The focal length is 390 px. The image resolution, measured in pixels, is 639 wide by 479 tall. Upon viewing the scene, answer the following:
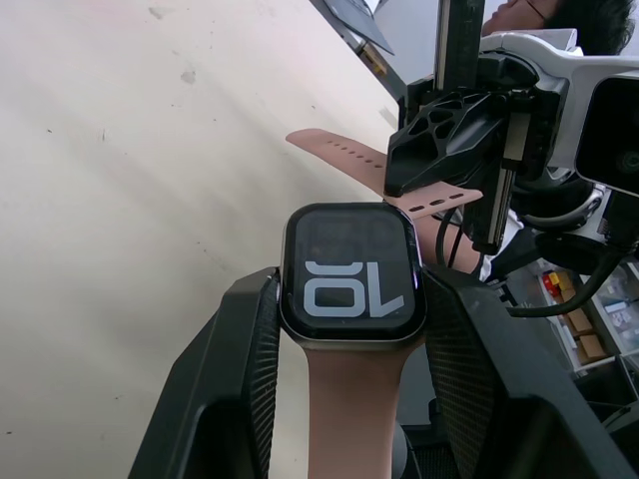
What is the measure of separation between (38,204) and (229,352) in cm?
11.8

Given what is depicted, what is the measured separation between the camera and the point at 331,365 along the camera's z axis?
0.298ft

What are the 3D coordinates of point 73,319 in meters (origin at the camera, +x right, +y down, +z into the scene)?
(-0.079, 0.026, 0.126)

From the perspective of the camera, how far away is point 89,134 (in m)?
0.171

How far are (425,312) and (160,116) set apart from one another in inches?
7.25

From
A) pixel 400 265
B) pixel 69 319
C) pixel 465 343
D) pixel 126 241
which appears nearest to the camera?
pixel 465 343

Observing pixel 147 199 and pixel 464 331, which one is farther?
pixel 147 199

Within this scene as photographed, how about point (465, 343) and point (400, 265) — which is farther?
point (400, 265)

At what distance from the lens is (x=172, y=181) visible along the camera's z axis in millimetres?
192

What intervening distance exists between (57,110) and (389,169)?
144mm

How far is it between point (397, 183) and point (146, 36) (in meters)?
0.212

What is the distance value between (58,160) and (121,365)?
0.086 metres

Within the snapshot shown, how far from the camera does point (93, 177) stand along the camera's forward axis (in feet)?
0.528

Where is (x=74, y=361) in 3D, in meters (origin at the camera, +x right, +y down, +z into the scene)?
(-0.075, 0.038, 0.120)

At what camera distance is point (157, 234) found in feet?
0.554

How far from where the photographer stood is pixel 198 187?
202 mm

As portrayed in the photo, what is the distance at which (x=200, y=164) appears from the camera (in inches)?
8.40

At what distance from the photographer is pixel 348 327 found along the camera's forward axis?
3.44 inches

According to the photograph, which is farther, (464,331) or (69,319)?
(69,319)

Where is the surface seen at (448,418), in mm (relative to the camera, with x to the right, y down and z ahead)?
(27, 36, 77)

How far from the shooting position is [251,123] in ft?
0.907

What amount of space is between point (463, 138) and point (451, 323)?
72mm

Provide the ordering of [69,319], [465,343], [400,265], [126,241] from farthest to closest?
[126,241] > [69,319] > [400,265] > [465,343]
